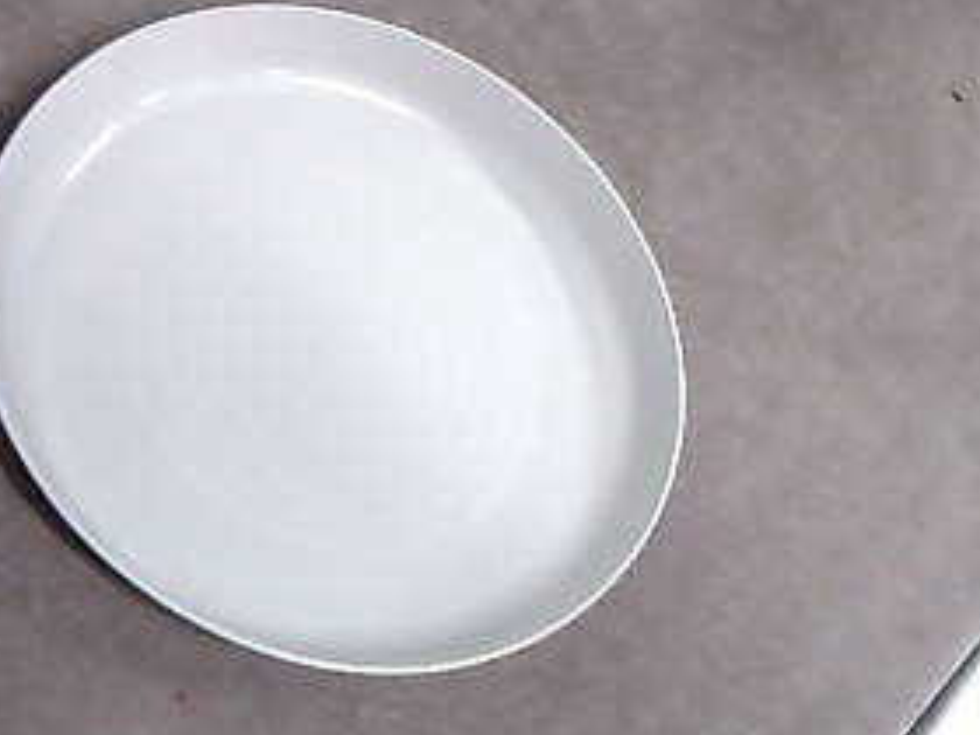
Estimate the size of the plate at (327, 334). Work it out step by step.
Physical size ≈ 18.8 cm
Edge pixels: (9, 147), (649, 531)
Apparent size = √((649 − 9)² + (531 − 147)²) = 746 px
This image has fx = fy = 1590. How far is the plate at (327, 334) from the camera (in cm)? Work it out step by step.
Distance = focal length × physical size ÷ apparent size = 1590 × 18.8 ÷ 746 = 40.1 cm
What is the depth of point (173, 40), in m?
0.42
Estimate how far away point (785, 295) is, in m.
0.50
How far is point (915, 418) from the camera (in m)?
0.51
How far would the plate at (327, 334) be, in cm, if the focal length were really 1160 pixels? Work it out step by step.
Distance = focal length × physical size ÷ apparent size = 1160 × 18.8 ÷ 746 = 29.2 cm
